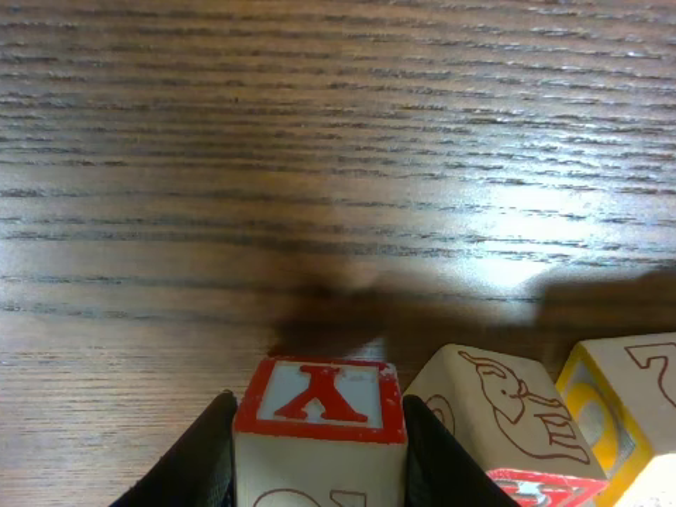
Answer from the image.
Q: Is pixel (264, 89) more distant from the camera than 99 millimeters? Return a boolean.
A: false
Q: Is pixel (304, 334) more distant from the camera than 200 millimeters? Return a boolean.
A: false
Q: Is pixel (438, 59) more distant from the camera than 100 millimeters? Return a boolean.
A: false
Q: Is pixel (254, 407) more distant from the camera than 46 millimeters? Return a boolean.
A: true
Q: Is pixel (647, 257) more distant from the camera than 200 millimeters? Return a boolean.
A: false
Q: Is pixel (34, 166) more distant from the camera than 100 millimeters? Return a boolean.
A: false
